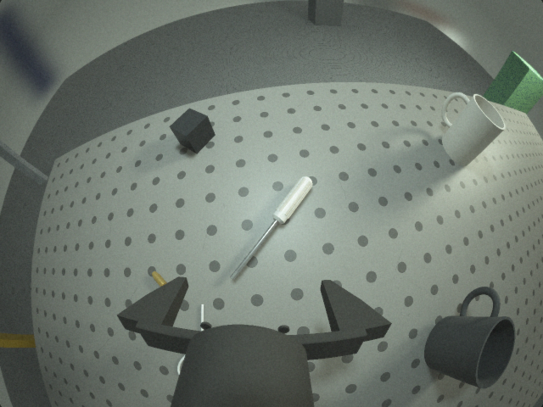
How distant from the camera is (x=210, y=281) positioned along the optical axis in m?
0.227

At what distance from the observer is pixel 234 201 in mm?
265

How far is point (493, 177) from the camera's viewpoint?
254 mm

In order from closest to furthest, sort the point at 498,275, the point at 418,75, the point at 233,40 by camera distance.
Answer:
the point at 498,275 < the point at 418,75 < the point at 233,40

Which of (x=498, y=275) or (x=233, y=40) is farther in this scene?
(x=233, y=40)

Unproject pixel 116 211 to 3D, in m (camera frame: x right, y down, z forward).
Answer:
(-0.246, 0.013, 0.271)

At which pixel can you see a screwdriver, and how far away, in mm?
(280, 215), 236 mm

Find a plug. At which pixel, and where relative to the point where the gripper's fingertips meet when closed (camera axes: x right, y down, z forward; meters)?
(159, 279), offset (-0.125, 0.036, 0.084)

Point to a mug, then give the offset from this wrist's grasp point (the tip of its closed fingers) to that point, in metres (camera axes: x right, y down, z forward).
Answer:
(458, 334), offset (0.216, 0.086, -0.006)

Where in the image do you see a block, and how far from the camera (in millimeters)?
(193, 130), 263 millimeters

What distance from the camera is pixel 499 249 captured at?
202mm

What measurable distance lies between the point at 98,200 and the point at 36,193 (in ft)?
8.501

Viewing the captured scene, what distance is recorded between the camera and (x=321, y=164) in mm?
278

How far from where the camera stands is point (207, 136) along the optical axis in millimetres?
296

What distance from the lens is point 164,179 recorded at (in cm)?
28.6

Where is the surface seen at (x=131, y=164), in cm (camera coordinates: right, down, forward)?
(-24.3, -6.7, 30.4)

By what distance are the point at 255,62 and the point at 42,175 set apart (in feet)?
8.394

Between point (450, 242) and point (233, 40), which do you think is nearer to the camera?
point (450, 242)

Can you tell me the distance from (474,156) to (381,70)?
1.925 meters

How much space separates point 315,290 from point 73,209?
1.470 feet

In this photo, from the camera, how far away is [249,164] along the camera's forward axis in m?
0.285
